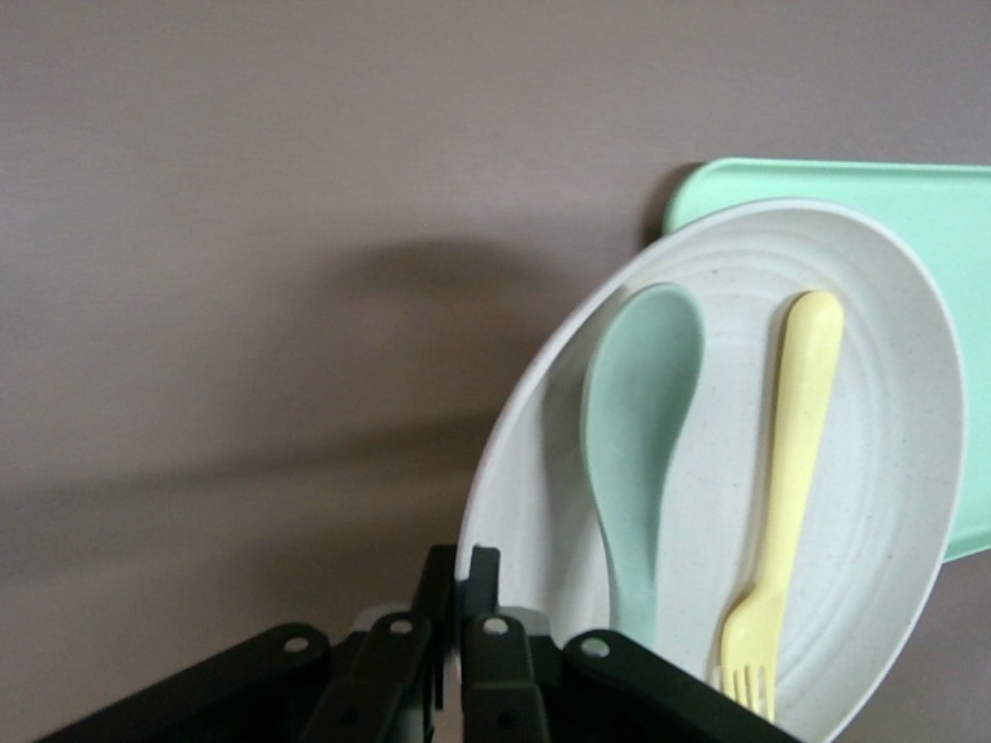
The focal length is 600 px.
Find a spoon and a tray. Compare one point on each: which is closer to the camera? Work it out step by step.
Spoon: at (644, 364), depth ≈ 15.4 cm
Tray: at (937, 205), depth ≈ 36.0 cm
Depths: 15.4 < 36.0
Answer: spoon
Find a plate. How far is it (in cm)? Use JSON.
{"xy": [878, 517], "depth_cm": 21.6}
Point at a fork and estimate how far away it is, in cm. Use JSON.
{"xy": [813, 325], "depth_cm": 18.4}
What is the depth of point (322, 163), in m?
0.229
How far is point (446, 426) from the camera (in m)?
0.270
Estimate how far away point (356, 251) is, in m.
0.240
